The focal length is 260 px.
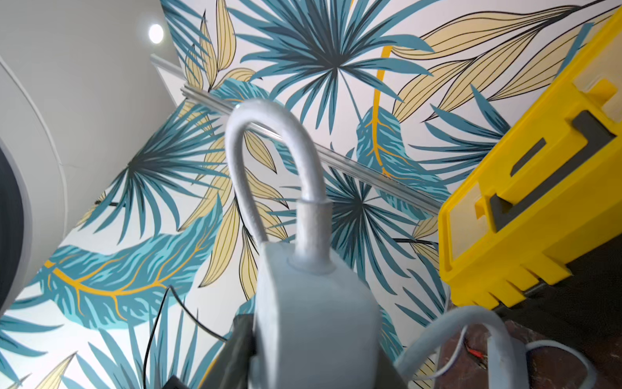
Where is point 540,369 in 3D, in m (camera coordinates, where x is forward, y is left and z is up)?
(0.398, -0.324, -0.229)

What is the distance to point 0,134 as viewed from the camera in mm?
968

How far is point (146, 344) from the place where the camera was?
24.21 inches

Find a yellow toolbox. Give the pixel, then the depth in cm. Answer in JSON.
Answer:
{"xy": [562, 153], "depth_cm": 27.4}

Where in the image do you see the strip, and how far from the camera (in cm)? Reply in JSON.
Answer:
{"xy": [313, 335], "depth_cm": 6.4}

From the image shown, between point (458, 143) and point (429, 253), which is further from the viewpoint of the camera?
point (429, 253)

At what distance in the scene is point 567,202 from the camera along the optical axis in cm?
24.7

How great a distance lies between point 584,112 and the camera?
0.262 meters

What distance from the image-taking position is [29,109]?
990 mm

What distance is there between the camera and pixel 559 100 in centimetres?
29.5

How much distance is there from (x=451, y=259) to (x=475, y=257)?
56mm

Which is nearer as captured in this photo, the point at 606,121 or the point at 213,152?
the point at 606,121

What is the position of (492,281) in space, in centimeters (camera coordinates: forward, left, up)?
(32.0, -21.0, -9.3)

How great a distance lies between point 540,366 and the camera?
15.71 inches

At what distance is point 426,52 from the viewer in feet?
1.557

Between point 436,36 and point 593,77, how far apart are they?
0.789 feet

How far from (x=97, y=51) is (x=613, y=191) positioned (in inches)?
60.67

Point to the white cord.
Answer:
[310, 163]

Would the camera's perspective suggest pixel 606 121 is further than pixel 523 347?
No

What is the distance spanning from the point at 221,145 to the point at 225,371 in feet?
2.672
